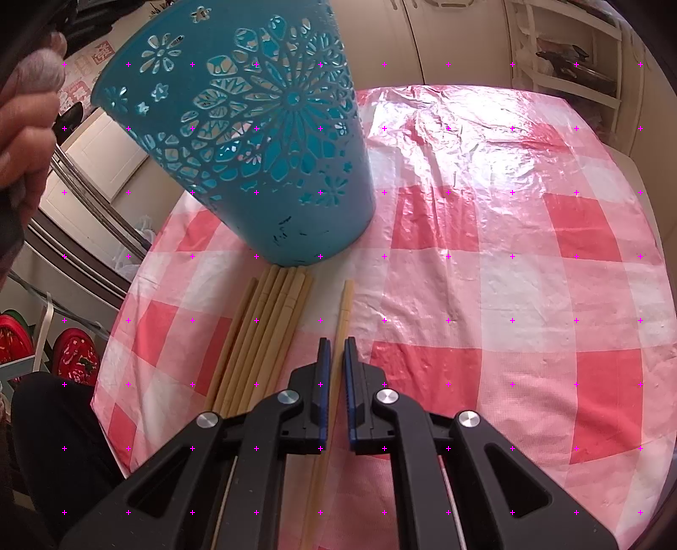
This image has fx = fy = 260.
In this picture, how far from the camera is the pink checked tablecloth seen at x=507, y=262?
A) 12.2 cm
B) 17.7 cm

A

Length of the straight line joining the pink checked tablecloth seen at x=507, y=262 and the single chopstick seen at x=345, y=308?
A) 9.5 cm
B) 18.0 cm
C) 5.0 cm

A

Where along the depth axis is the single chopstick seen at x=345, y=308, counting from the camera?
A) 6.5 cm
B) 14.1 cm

B

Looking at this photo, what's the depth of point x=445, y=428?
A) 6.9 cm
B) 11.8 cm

A

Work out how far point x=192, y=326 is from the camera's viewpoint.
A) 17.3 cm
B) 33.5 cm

A

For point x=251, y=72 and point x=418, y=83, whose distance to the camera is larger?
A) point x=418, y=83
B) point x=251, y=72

A

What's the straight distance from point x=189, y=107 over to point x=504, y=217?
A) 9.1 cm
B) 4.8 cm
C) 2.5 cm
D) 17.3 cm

D

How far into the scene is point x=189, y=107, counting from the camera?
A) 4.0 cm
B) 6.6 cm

B

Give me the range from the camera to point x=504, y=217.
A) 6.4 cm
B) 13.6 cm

B

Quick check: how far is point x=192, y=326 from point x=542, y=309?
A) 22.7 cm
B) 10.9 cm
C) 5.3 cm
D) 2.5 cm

A

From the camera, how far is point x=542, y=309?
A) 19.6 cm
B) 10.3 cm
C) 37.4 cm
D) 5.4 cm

B

